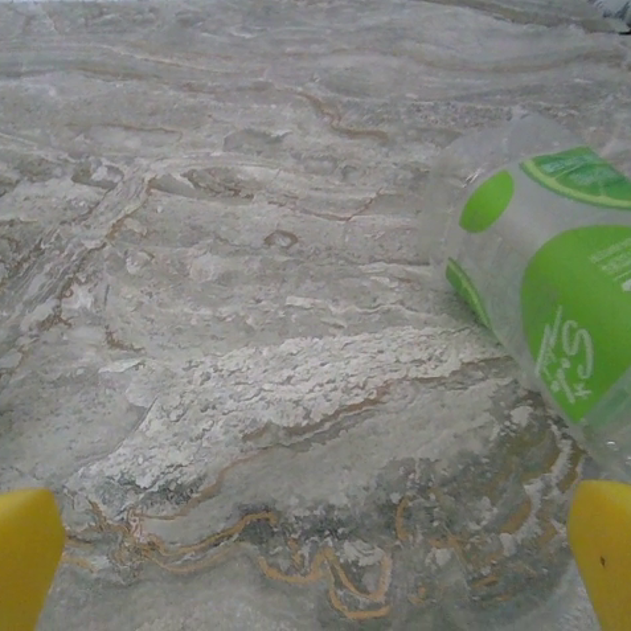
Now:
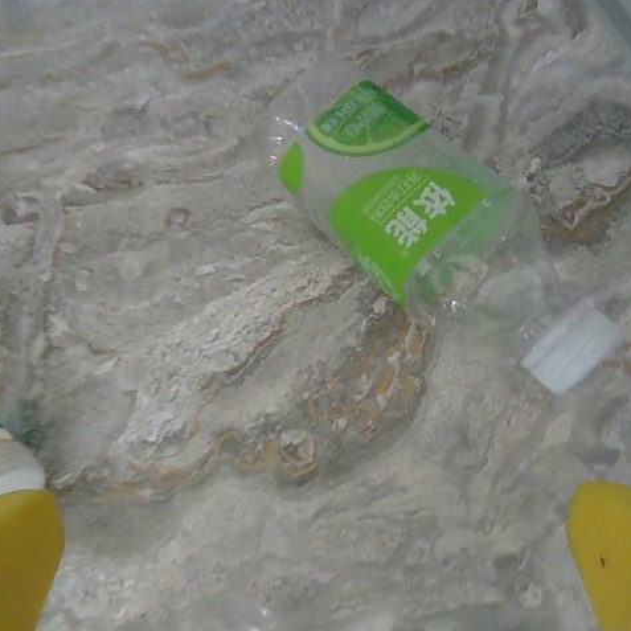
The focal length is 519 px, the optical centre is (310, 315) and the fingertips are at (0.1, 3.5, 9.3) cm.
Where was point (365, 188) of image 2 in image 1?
[595, 236]
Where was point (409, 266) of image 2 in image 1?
out of view
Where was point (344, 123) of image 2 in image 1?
[571, 171]
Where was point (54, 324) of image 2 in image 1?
[75, 296]
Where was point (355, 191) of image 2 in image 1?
[579, 235]
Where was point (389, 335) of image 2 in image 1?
[530, 456]
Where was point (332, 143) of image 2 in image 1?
[554, 183]
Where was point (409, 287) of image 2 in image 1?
out of view
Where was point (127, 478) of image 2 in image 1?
[78, 528]
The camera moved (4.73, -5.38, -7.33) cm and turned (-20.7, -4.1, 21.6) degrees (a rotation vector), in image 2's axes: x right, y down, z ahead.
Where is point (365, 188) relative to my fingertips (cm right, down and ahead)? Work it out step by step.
In image 1: (595, 236)
Lens distortion: small
With the camera's turn undone = (595, 236) rotated by (20.7, 4.1, -21.6) degrees = (602, -121)
Shift in y = -121 - 188 = -309 px
Pixels from centre = -121 - 315 = -436 px
Depth = (focal length * move down - pixels from centre * move ahead) / shift = (519 * (-5.38) - (-436) * (-7.33)) / (-309) = (-2792.22 - 3195.88) / (-309) = -5988.1 / (-309) = 19.4 cm
Right of the camera = (x - centre x) * depth / focal length = (365 - 310) * 19.4 / 519 = 2.1 cm
Down from the camera = (y - centre y) * depth / focal length = (188 - 315) * 19.4 / 519 = -4.7 cm
From the fingertips = (right, down, depth) - fingertips = (2.1, -4.7, 19.4) - (0.1, 3.5, 9.3) = (2.0, -8.2, 10.1) cm
Is that point where the fingertips would close? no
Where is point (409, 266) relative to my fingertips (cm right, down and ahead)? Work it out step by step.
In image 1: out of view, so can't triangulate
Depth by eye: about 18.4 cm
Right of the camera = (x - centre x) * depth / focal length = (409 - 310) * 18.4 / 519 = 3.5 cm
Down from the camera = (y - centre y) * depth / focal length = (266 - 315) * 18.4 / 519 = -1.7 cm
From the fingertips = (right, down, depth) - fingertips = (3.5, -1.7, 18.4) - (0.1, 3.5, 9.3) = (3.4, -5.2, 9.1) cm
Is that point where the fingertips would close? no
